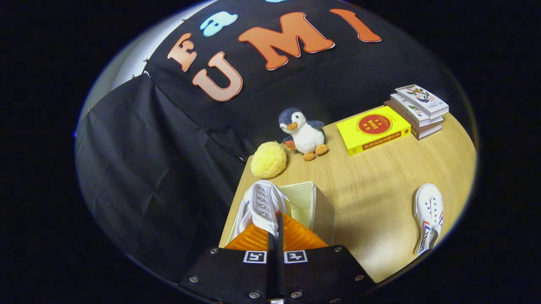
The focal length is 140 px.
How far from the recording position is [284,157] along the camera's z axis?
1.788ft

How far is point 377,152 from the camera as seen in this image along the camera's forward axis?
1.178 ft

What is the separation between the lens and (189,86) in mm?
647

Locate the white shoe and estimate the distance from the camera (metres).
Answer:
(261, 207), 0.132 metres

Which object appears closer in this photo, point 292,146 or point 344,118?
point 292,146

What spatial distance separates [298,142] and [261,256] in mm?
476

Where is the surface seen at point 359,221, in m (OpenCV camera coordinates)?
(0.209, 0.182, 0.260)

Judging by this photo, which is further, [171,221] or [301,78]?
[171,221]

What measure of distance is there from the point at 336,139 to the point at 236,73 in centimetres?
59.9

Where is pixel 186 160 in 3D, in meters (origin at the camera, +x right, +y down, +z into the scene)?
(-0.612, 0.023, 0.824)

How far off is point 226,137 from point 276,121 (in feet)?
1.346

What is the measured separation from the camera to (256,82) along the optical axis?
596 mm

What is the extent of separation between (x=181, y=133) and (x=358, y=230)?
42.97 inches

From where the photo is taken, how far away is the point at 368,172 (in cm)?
34.0

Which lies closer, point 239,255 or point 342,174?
point 239,255

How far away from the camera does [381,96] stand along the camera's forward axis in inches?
18.09

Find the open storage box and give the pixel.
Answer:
(310, 207)

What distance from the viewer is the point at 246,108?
29.18 inches

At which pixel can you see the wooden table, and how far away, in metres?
[372,190], 0.297 metres

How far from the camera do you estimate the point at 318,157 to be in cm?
50.4
